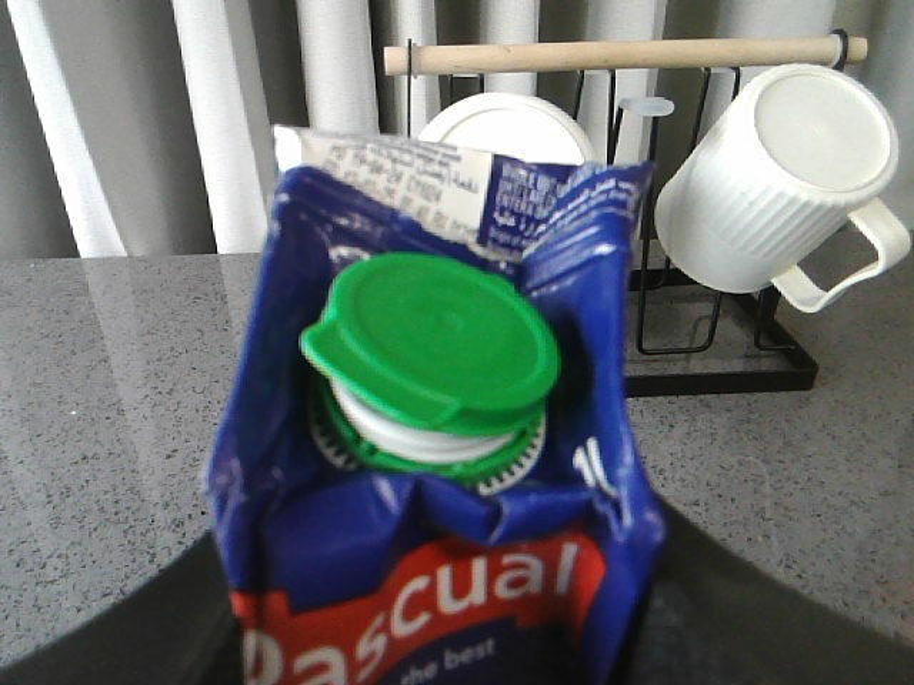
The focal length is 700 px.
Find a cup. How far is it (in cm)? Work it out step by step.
Pixel: (797, 160)
Opposite edges: (712, 129), (884, 270)
Size in pixels = √((884 − 712)² + (270 − 129)²) = 222 px
Real size ≈ 9.9 cm
Depth = focal length × real size ÷ size in pixels = 700 × 9.9 ÷ 222 = 31.2 cm
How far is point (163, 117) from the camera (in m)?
0.53
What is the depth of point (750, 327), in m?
0.44
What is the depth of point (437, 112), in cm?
49.3
